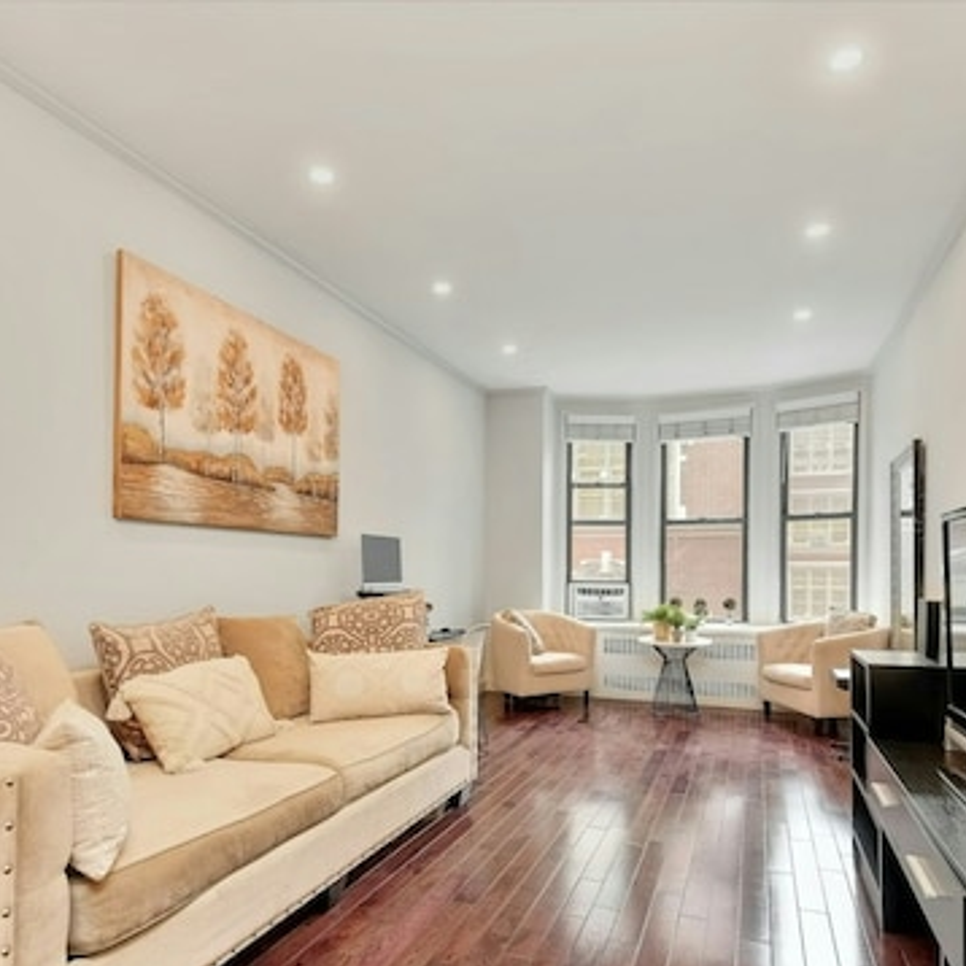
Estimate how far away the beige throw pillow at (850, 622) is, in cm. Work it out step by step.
Edges: (824, 625), (877, 618)
Physical size ~ 39.1 cm
Size in pixels = sqrt((877 - 824)**2 + (625 - 618)**2) = 53 px
Focal length ~ 730 px
Distance = focal length * physical size / size in pixels = 730 * 39.1 / 53 = 538.5 cm
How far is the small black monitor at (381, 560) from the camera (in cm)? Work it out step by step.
Edges: (381, 534), (381, 594)
Physical size ~ 36.8 cm
Size in pixels = 594 - 534 = 60 px
Distance = focal length * physical size / size in pixels = 730 * 36.8 / 60 = 447.7 cm
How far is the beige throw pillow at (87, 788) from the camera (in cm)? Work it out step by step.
Edges: (62, 702), (111, 872)
Physical size ~ 38.9 cm
Size in pixels = sqrt((111 - 62)**2 + (872 - 702)**2) = 177 px
Distance = focal length * physical size / size in pixels = 730 * 38.9 / 177 = 160.4 cm
